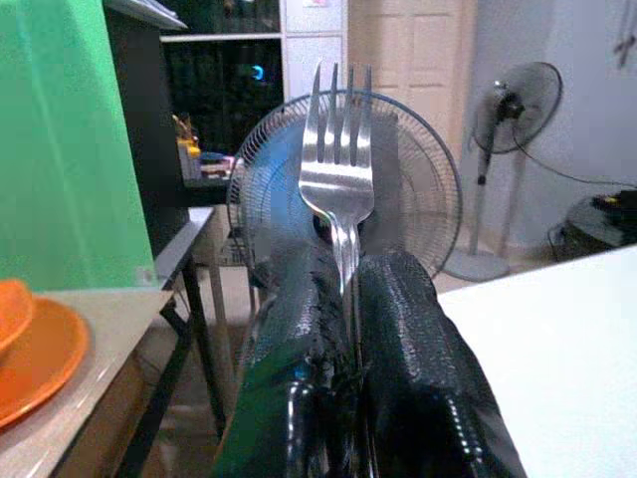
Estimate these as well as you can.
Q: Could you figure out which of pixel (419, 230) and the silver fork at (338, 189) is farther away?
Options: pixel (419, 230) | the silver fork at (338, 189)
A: pixel (419, 230)
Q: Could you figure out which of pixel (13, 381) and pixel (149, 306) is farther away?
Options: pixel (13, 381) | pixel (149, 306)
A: pixel (149, 306)
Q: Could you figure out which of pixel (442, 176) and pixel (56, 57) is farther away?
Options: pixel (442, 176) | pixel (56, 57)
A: pixel (442, 176)
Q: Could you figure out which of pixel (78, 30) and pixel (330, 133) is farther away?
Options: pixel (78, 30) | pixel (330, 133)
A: pixel (78, 30)
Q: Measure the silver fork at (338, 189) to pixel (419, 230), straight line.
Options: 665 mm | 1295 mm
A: 665 mm
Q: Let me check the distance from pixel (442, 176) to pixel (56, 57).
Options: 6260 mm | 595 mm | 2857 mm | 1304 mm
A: 595 mm
